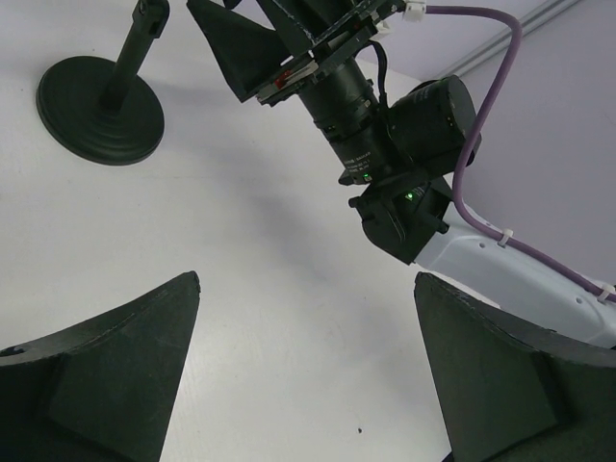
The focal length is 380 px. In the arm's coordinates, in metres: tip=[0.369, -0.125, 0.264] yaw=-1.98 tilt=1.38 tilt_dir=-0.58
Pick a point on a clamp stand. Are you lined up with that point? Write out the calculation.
Clamp stand: pixel (97, 106)
Going straight down, the gripper lands at: (118, 348)
Offset right in the picture ≈ -0.069 m
Offset up in the picture ≈ 0.213 m
Picture right, in the arm's axes = (cos(yaw), sin(yaw)) = (cos(-1.98), sin(-1.98)) = (-0.398, -0.917)
Picture up, in the arm's axes = (-sin(yaw), cos(yaw)) = (0.917, -0.398)
Move = offset right × picture right + offset up × picture up = -0.069 × (-0.398, -0.917) + 0.213 × (0.917, -0.398) = (0.223, -0.022) m
Goal = tip + move = (0.369, -0.125) + (0.223, -0.022) = (0.592, -0.147) m
Distance to move = √(0.223² + (-0.022)²) = 0.224 m
Lined up (within 0.02 m)? 0.224 ≥ 0.02, so no
